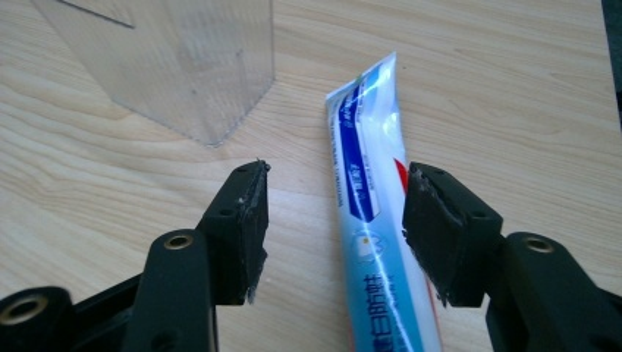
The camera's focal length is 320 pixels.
the camera and the tube seen at column 370, row 213 less than 8 cm apart? (Y/N) -> N
What's the camera depth reading for point column 540, row 225? -> 18.4 cm, roughly.
So how far away from us is point column 156, row 229 in this picture? -> 18.2 cm from the camera.
Who is nearer to the camera, point column 454, row 21 or point column 261, row 131? -> I'd say point column 261, row 131.
For point column 584, row 69 and point column 140, row 159, whose distance to the camera is larger? -> I'd go with point column 584, row 69.
Say the depth of point column 90, row 338. -> Approximately 5.8 cm.
